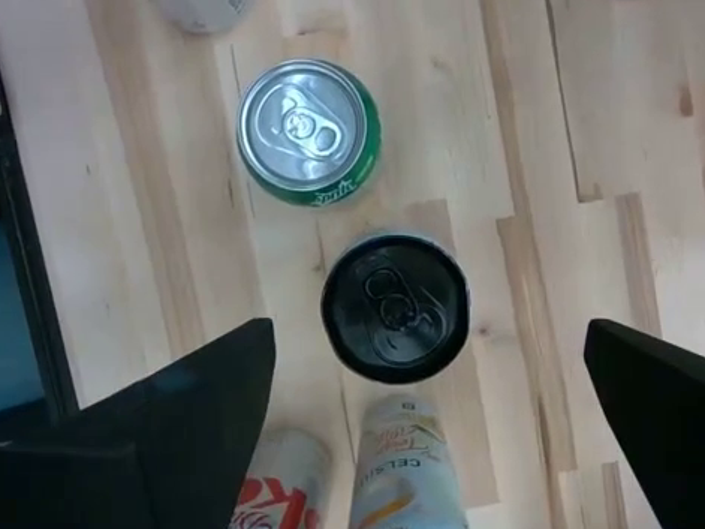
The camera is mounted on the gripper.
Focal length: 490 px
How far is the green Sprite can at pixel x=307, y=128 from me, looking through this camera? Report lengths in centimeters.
21 cm

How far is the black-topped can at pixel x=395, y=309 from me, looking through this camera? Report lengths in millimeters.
176 mm

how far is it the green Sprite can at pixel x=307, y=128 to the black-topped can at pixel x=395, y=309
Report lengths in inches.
3 in

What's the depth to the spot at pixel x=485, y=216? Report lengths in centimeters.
32 cm

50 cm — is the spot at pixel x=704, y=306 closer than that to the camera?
Yes

